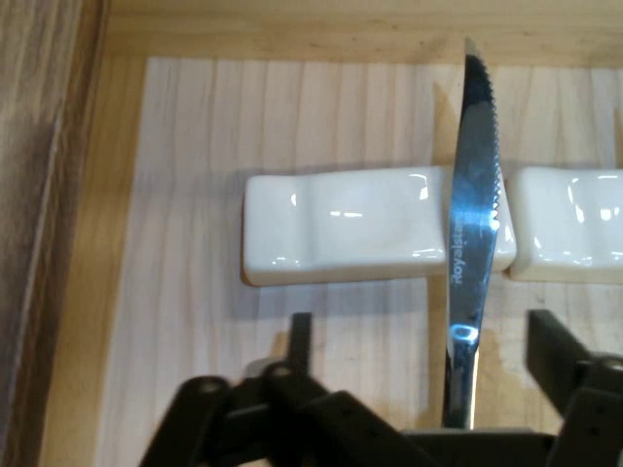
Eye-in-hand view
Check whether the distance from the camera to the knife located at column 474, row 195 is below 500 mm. yes
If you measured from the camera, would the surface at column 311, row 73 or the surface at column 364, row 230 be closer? surface at column 364, row 230
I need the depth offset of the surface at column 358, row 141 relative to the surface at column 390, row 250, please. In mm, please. 35
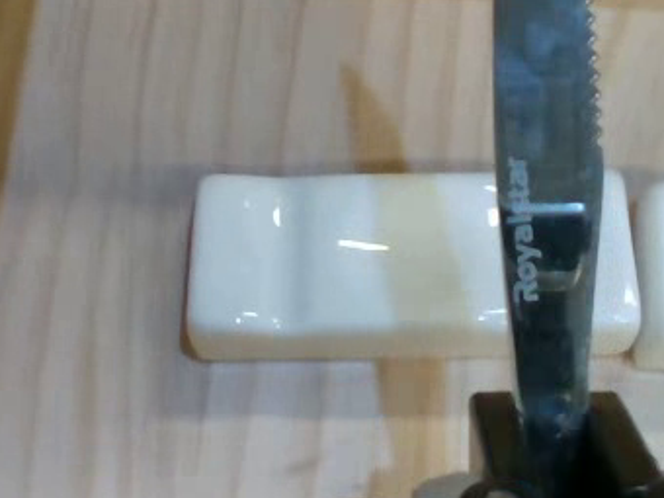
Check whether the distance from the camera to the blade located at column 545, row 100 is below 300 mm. yes
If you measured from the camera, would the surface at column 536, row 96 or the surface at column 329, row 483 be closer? surface at column 536, row 96
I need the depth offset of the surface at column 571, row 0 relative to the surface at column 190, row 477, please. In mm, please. -128
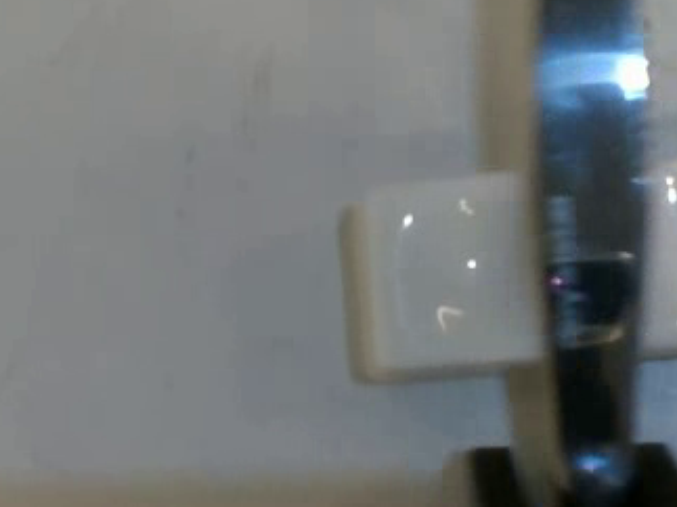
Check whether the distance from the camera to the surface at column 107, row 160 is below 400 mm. yes
